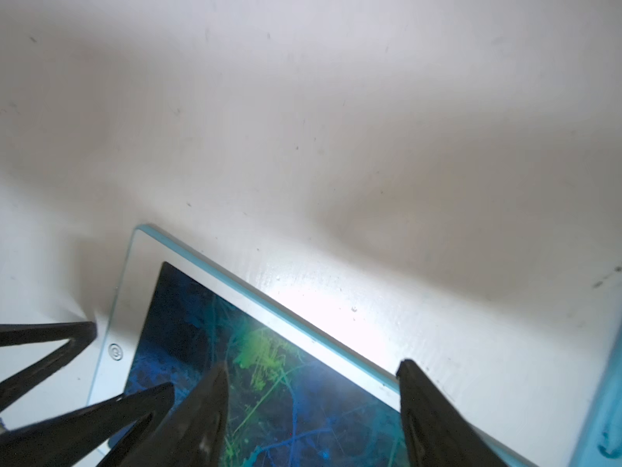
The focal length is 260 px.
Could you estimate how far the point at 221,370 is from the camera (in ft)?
0.311

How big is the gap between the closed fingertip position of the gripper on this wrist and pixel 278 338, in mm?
70

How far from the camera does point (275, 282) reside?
161mm

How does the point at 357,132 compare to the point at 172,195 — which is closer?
the point at 357,132

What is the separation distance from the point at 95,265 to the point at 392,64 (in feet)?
0.759

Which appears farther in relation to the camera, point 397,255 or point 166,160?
point 166,160

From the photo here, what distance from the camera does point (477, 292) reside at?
0.452 ft

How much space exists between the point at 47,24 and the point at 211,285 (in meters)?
0.198

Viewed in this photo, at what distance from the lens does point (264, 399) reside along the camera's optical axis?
17.0 cm

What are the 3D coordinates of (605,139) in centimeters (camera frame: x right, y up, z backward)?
(13.0, 3.9, -11.7)

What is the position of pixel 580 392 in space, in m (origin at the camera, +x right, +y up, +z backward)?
(0.133, -0.073, -0.132)

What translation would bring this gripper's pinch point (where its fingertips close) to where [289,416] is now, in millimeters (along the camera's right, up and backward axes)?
(-13, -59, -72)

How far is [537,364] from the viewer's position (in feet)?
0.443

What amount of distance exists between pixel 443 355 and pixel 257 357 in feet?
0.359

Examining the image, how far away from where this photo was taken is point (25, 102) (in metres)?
0.183

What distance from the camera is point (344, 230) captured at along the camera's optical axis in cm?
14.9

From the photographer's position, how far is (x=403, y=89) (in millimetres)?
133

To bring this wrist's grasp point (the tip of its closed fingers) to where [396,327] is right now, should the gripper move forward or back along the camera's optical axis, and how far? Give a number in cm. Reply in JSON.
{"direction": "forward", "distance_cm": 5.5}

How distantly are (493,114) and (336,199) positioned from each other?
0.084 meters

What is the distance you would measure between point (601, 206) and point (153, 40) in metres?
0.252

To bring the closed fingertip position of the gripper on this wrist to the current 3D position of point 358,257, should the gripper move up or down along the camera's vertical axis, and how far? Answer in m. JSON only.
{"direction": "up", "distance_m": 0.037}

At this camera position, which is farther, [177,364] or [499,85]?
[177,364]

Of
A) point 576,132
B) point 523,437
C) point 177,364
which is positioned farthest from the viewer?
point 177,364

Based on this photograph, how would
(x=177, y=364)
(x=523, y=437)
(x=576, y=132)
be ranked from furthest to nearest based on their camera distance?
(x=177, y=364) → (x=523, y=437) → (x=576, y=132)

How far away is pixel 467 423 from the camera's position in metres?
0.070

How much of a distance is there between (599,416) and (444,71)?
0.172m

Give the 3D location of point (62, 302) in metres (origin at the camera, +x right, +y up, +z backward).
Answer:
(-0.193, -0.049, -0.199)
